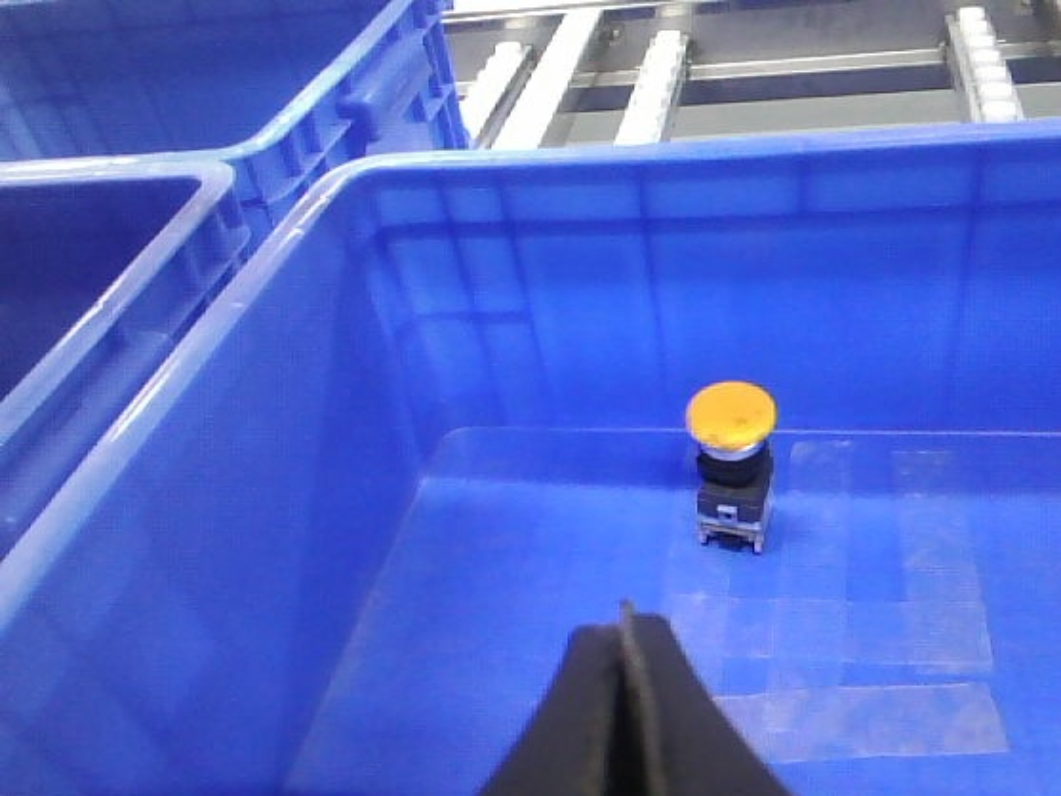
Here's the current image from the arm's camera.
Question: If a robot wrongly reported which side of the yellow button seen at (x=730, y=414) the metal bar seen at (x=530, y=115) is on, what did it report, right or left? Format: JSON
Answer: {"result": "right"}

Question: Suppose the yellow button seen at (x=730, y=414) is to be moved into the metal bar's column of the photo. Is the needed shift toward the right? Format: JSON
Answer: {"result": "no"}

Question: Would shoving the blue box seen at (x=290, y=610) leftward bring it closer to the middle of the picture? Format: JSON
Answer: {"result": "no"}

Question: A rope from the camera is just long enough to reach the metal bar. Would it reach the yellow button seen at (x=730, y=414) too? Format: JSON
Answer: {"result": "yes"}

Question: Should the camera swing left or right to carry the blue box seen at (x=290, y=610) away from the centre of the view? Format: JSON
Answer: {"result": "right"}

